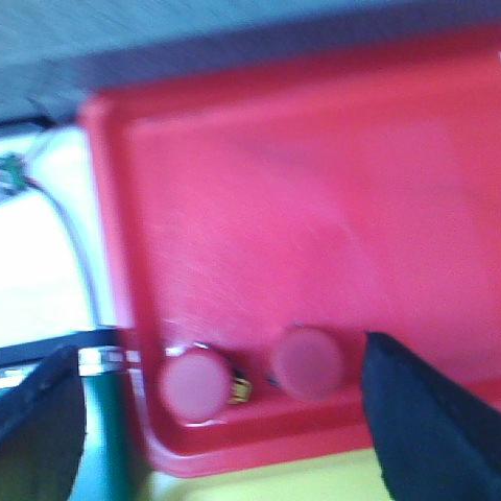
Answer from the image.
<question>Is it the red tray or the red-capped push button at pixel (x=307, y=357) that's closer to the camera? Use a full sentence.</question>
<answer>Depth-wise, of the red tray and the red-capped push button at pixel (x=307, y=357), the nearer is the red-capped push button.</answer>
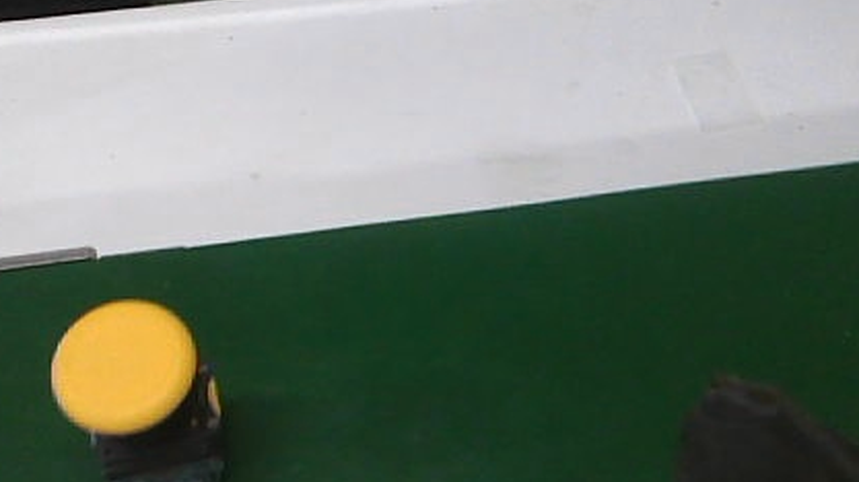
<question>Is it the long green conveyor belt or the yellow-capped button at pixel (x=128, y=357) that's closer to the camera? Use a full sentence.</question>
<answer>Depth-wise, of the long green conveyor belt and the yellow-capped button at pixel (x=128, y=357), the nearer is the yellow-capped button.</answer>
